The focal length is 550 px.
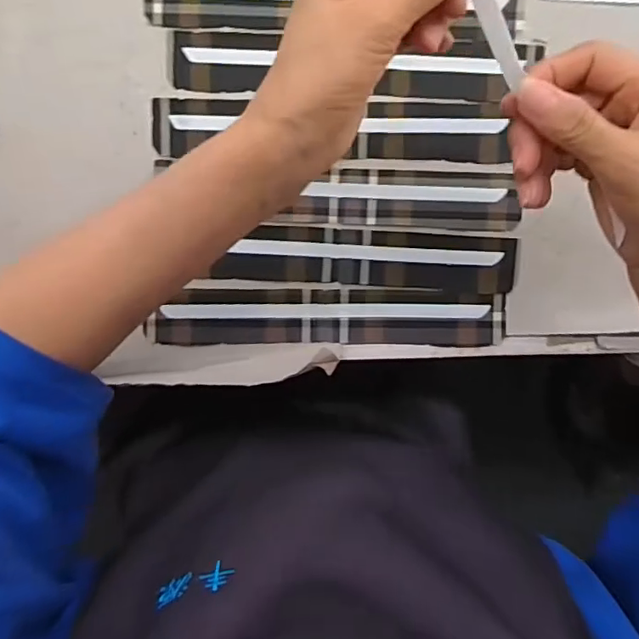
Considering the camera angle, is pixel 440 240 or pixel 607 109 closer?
pixel 607 109

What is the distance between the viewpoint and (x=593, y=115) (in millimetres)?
252

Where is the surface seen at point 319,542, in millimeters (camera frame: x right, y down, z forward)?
(0, 123, 304)

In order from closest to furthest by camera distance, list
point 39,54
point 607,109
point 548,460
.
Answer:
point 607,109
point 39,54
point 548,460

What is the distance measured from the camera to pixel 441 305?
405mm

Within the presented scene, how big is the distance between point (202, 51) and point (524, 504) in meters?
0.895

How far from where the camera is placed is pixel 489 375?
101.4 centimetres

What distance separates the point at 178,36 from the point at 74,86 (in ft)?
0.262

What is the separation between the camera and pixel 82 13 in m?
0.378

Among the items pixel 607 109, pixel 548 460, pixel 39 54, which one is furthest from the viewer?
pixel 548 460

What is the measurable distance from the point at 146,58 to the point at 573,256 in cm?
33.1

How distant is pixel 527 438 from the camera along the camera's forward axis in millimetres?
991

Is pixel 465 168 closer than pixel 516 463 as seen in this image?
Yes

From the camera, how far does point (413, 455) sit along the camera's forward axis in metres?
0.408

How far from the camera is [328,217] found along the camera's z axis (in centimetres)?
39.6

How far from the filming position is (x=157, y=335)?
40.2cm

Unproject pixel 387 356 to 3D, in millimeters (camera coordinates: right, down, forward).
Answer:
(50, 27, 408)

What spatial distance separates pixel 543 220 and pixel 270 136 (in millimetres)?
237

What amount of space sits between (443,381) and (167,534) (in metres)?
0.775

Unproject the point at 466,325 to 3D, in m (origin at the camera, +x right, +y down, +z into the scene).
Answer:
(0.108, 0.004, 0.406)

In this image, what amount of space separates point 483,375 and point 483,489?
0.203m

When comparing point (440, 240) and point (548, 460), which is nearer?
point (440, 240)

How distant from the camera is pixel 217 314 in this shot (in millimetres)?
404
